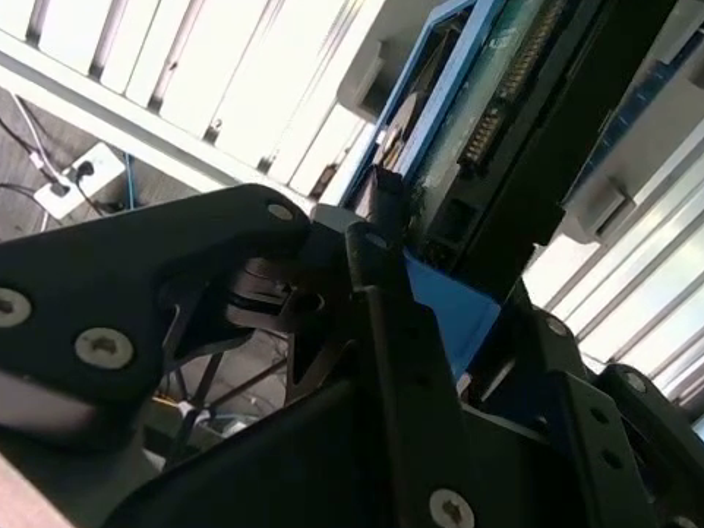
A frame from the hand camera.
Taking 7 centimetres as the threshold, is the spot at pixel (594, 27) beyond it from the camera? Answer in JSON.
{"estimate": true}
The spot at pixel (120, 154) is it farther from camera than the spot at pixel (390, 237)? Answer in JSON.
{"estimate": true}
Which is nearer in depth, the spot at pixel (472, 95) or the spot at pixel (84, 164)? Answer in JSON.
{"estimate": "spot at pixel (472, 95)"}
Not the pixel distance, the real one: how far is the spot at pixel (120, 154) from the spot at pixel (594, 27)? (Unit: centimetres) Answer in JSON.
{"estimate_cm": 133.8}
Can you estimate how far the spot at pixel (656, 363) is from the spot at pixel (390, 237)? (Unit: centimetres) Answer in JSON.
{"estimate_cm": 43.2}
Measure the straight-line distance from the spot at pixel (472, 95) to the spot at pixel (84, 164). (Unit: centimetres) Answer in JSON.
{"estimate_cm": 134.9}
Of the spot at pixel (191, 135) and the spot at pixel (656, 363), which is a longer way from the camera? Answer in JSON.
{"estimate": "spot at pixel (656, 363)"}
